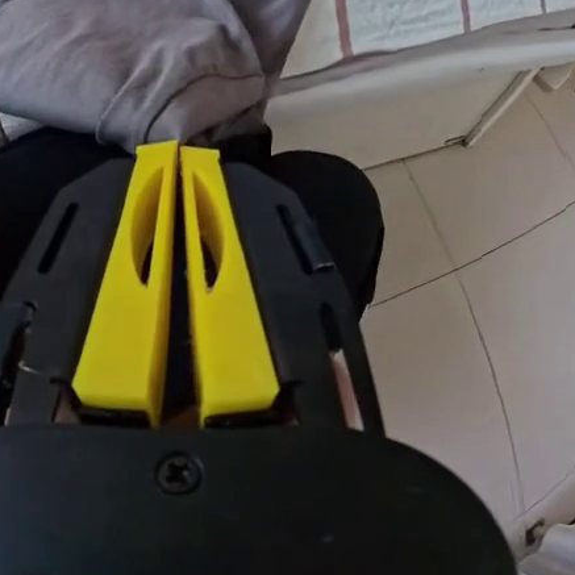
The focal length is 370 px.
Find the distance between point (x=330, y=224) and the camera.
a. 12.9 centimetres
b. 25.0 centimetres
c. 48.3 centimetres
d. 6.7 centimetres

b

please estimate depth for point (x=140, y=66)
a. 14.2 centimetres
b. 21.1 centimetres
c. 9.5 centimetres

b

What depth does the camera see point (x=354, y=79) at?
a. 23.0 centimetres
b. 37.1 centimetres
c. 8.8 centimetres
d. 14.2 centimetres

b

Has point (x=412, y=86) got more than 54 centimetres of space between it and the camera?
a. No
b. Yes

a

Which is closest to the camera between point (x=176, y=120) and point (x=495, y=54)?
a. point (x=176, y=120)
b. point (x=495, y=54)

a

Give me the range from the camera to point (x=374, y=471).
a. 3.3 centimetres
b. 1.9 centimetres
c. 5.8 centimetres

c

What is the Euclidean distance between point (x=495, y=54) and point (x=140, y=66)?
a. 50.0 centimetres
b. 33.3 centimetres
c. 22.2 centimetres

a

